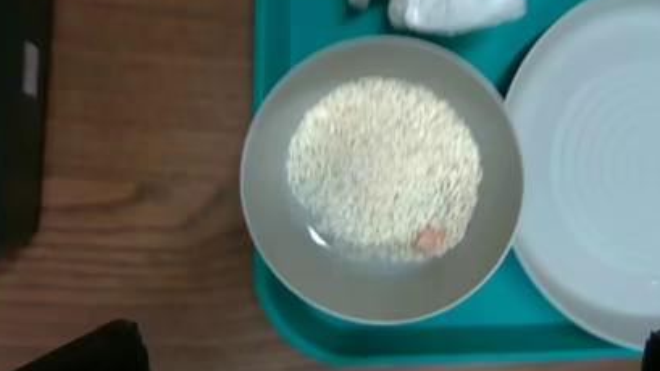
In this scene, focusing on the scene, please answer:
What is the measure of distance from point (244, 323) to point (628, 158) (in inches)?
8.42

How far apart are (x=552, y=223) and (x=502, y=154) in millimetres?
55

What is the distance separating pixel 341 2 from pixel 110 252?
0.548 ft

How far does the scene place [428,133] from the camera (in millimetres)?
253

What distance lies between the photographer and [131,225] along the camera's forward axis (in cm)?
26.9

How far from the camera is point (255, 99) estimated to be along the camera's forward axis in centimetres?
25.0

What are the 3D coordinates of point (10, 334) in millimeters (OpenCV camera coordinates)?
(-150, 70, 271)

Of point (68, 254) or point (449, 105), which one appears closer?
point (449, 105)

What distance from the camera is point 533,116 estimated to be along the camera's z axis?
25.7cm

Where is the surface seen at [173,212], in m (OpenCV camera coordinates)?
(-0.075, 0.013, 0.269)

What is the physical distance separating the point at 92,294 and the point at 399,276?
0.486 ft

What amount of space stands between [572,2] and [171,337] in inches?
10.46

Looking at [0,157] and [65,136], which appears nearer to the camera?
[0,157]

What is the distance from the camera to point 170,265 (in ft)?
0.882

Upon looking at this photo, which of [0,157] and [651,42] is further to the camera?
[651,42]

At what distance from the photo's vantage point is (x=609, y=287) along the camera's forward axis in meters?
0.256

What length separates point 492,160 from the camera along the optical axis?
0.779 feet

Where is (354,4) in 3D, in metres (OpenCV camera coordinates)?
(0.012, -0.087, 0.247)

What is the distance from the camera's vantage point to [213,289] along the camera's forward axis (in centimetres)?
26.9

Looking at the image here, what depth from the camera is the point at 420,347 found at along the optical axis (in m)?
0.252

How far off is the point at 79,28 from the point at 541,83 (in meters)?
0.231
